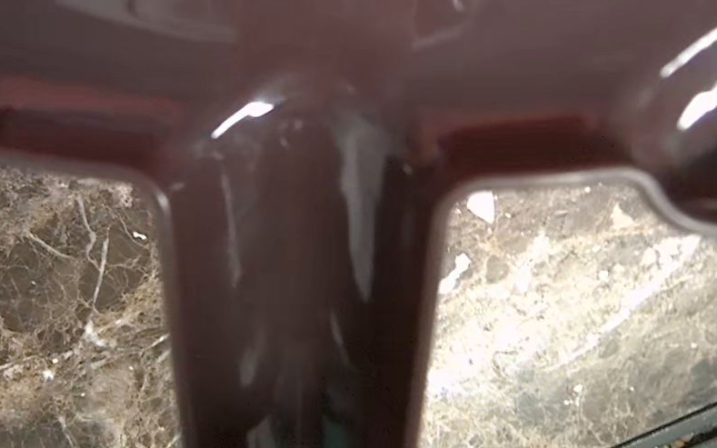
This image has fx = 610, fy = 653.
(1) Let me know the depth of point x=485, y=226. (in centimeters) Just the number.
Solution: 42.3
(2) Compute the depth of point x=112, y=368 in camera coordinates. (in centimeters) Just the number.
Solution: 43.6
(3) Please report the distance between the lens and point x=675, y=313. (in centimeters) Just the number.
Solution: 43.2
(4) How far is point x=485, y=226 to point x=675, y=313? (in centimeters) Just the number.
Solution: 13.2
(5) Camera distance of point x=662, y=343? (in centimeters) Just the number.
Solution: 43.5
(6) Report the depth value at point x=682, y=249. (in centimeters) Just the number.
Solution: 42.5
